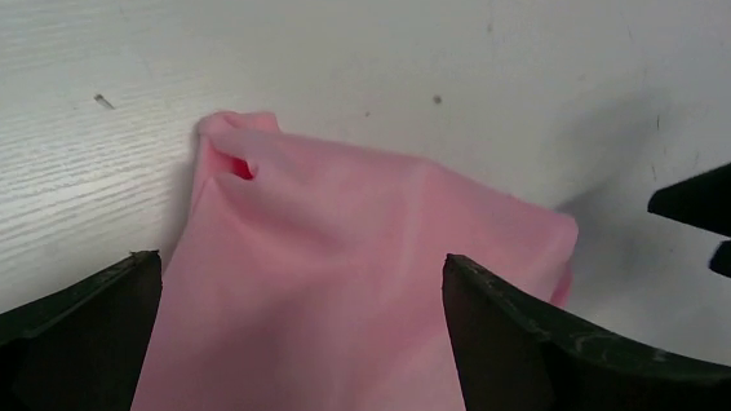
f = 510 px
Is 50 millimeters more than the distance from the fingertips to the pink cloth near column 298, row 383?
No
